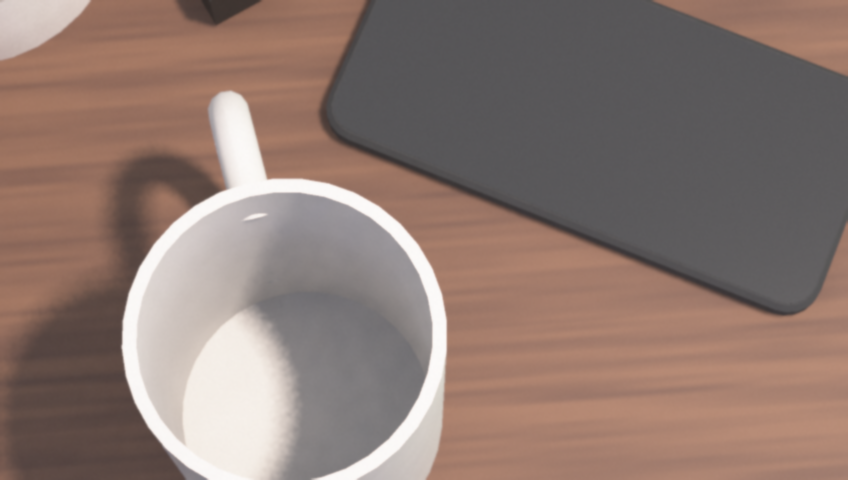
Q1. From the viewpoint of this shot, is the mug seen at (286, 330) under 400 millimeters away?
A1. No

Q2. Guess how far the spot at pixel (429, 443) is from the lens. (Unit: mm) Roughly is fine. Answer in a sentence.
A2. The spot at pixel (429, 443) has a depth from the camera of 554 millimeters.

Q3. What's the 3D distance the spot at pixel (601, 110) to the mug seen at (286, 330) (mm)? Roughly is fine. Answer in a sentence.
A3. The direct distance between the spot at pixel (601, 110) and the mug seen at (286, 330) works out to 107 millimeters.

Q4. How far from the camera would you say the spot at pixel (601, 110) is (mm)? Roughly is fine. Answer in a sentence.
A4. In camera coordinates, the spot at pixel (601, 110) has a depth of 621 millimeters.

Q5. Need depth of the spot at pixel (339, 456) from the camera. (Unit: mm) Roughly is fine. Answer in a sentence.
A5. The estimated depth of the spot at pixel (339, 456) from the camera is 602 millimeters.

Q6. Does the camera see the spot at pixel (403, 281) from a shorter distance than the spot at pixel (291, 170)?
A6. Yes

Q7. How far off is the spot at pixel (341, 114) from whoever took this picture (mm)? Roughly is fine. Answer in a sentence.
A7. The spot at pixel (341, 114) has a depth from the camera of 621 millimeters.

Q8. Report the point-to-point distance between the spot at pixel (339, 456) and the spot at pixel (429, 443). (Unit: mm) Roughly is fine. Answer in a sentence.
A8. A string stretched from the spot at pixel (339, 456) to the spot at pixel (429, 443) would measure 53 millimeters.

